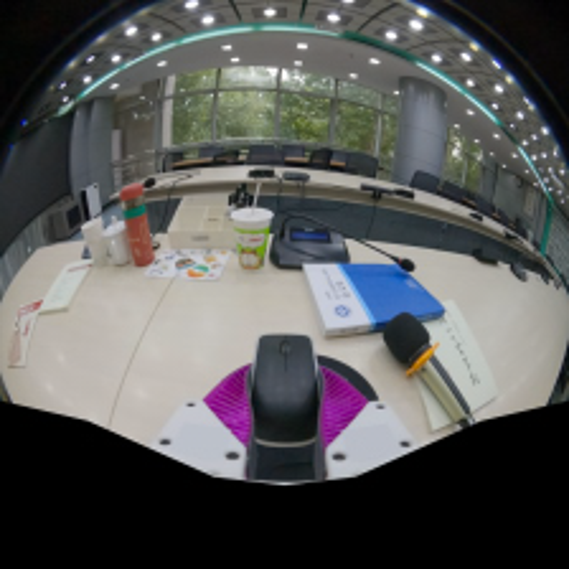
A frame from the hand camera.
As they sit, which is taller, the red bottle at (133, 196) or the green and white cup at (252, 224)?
red bottle
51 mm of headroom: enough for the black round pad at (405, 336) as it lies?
nope
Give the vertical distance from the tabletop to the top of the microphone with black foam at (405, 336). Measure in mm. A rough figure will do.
70
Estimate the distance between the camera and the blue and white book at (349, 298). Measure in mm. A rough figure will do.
425
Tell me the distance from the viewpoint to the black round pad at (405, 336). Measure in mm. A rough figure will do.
303
